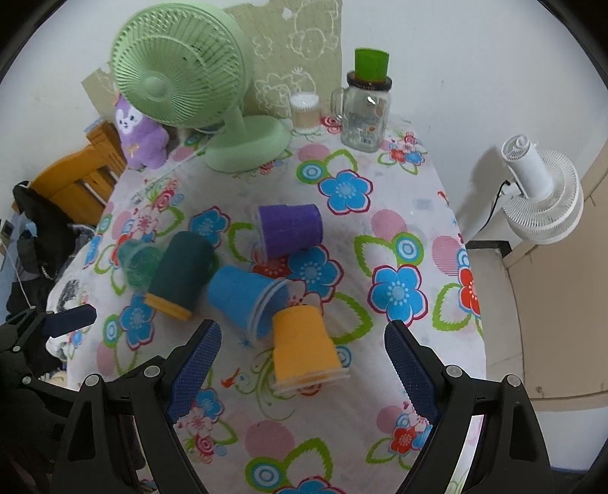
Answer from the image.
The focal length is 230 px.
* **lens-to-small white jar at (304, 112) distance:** 371 mm
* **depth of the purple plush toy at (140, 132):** 347 mm
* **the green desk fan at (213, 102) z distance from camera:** 229 mm
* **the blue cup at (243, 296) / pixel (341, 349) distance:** 125 mm
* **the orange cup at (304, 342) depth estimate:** 206 mm
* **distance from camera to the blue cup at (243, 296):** 221 mm
